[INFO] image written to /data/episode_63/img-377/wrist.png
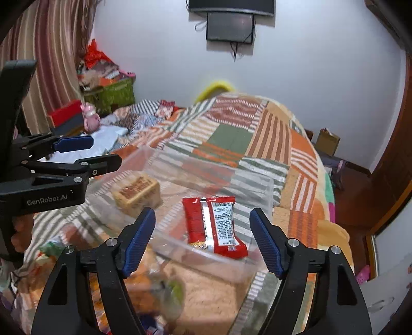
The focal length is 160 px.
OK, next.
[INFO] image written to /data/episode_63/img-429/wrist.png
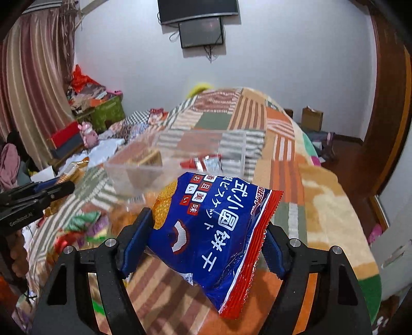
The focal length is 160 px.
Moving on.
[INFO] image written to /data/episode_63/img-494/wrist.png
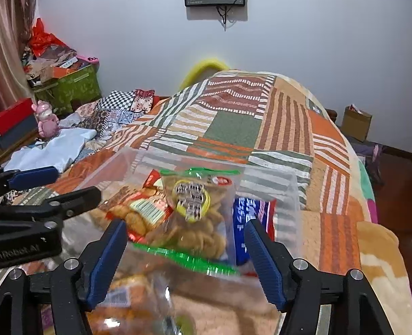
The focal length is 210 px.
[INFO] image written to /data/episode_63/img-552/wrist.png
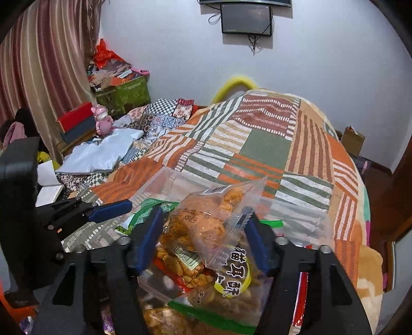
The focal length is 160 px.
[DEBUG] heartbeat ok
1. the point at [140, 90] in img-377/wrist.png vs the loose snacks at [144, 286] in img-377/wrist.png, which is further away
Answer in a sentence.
I think the point at [140, 90] in img-377/wrist.png.
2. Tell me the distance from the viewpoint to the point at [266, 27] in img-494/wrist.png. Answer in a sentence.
I'd say 44.9 in.
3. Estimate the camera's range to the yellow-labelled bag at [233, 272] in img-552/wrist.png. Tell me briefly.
Looks like 4.0 in.
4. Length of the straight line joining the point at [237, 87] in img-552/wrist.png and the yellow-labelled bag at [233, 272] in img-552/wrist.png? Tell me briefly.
Looks like 56.6 in.
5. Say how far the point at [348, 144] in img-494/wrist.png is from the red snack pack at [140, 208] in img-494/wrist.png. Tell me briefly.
Somewhere around 20.0 in.
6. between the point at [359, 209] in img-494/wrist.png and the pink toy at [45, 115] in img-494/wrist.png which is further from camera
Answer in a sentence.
The pink toy at [45, 115] in img-494/wrist.png is deeper.
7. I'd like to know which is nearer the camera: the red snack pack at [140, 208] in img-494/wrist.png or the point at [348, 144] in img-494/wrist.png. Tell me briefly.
Going with the red snack pack at [140, 208] in img-494/wrist.png.
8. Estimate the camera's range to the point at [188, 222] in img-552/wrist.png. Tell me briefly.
Estimated at 5.3 in.
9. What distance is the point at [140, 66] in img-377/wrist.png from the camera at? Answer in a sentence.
I'd say 54.3 in.
